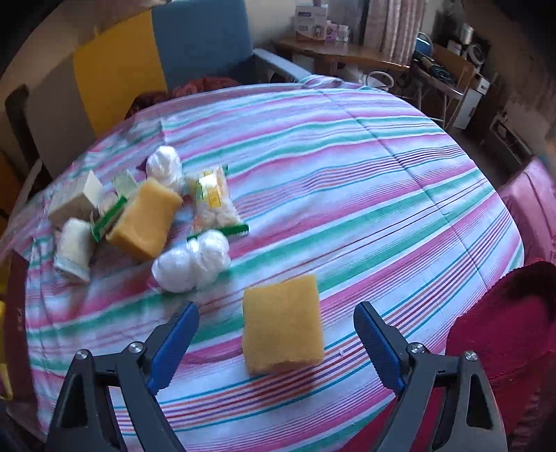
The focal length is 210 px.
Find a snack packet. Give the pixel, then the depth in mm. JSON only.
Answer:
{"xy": [213, 198], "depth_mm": 208}

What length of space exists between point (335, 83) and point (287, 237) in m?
0.513

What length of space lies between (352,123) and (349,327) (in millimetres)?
331

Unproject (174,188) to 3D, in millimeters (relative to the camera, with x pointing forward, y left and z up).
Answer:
(223, 118, 64)

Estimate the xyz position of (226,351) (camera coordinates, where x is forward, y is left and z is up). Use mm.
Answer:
(161, 42, -92)

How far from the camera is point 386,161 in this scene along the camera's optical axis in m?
0.272

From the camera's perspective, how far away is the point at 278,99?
0.358 m

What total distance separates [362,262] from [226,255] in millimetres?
129

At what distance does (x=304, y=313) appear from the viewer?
140 mm

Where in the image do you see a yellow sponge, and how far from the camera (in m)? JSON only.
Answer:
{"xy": [283, 327], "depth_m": 0.137}

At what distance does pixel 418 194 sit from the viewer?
242 mm

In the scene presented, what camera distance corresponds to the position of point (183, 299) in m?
0.182

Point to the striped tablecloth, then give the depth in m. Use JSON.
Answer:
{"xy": [348, 174], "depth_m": 0.256}

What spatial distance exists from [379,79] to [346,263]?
3.304 ft

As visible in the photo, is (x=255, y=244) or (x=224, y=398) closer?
(x=224, y=398)

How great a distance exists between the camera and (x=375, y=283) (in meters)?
0.186

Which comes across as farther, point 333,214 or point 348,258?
point 333,214

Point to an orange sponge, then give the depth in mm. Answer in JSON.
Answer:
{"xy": [145, 219], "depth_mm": 181}

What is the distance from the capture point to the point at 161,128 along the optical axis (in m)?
0.312

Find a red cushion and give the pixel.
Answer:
(504, 330)

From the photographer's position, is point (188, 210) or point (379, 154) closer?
point (188, 210)

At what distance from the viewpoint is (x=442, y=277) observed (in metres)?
0.184
